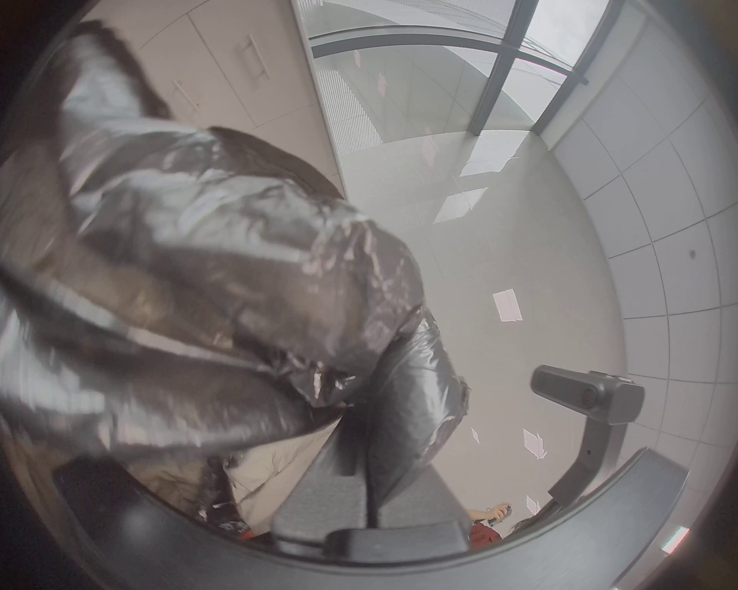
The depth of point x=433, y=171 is 1.282 m.
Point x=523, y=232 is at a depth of 1.178 m.
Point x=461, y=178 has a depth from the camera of 1.265 m.
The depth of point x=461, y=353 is 1.098 m.
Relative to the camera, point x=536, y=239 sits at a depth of 1.164 m.
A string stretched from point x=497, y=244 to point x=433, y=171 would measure 0.696 m.
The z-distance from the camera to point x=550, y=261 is 1.133 m.
